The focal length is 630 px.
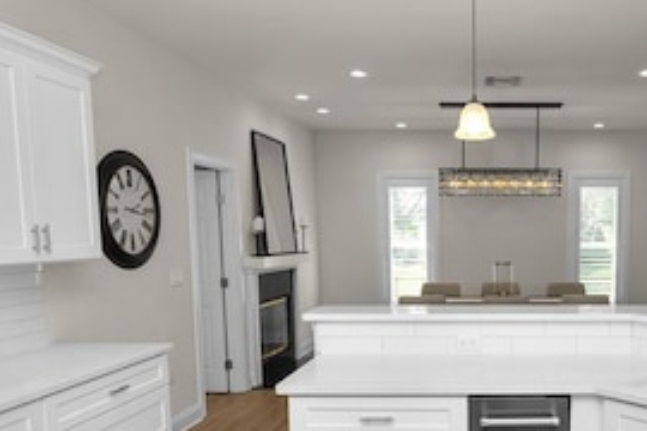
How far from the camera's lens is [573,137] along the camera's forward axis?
25.7ft

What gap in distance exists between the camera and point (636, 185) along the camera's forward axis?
757 cm

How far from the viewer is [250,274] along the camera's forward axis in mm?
6207

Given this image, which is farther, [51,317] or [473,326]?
[51,317]

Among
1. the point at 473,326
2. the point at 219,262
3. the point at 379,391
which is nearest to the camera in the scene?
the point at 379,391

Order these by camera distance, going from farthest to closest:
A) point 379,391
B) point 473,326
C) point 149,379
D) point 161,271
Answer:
point 161,271 > point 149,379 > point 473,326 > point 379,391

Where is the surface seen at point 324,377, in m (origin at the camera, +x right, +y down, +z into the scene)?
(0.01, 0.67, 2.63)

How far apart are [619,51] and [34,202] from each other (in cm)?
373

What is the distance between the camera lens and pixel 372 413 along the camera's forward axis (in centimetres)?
240

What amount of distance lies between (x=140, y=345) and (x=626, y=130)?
6.53m

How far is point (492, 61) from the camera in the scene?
4.90m

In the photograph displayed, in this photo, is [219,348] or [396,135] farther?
[396,135]

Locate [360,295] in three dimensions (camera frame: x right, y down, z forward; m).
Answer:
(0.53, 1.08, 8.45)

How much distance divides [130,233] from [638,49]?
368cm

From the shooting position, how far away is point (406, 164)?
8.39 meters

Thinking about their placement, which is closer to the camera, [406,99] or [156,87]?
[156,87]

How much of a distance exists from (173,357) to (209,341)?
123 centimetres

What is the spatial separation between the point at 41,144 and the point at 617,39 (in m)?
3.41

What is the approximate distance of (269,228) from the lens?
6.63m

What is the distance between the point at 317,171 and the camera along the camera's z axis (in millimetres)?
8692

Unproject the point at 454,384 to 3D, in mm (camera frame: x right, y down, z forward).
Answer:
(503, 657, 2353)

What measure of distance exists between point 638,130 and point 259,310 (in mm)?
5150

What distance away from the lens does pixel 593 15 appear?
3.74 meters
